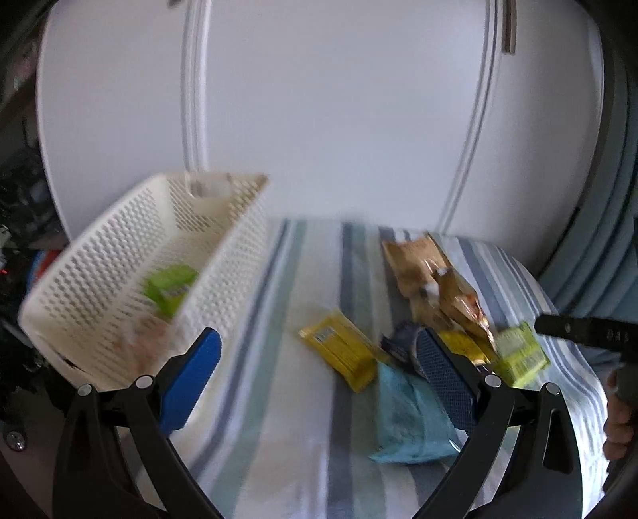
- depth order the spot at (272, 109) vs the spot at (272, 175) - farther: the spot at (272, 175)
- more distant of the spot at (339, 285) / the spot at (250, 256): the spot at (339, 285)
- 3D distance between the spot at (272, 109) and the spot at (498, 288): 457 mm
